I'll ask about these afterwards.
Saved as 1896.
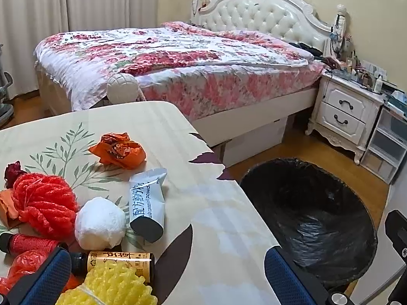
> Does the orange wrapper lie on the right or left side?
left
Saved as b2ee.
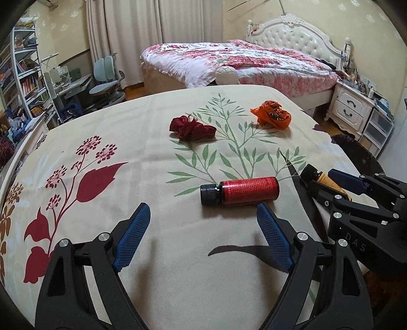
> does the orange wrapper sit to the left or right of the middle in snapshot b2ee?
right
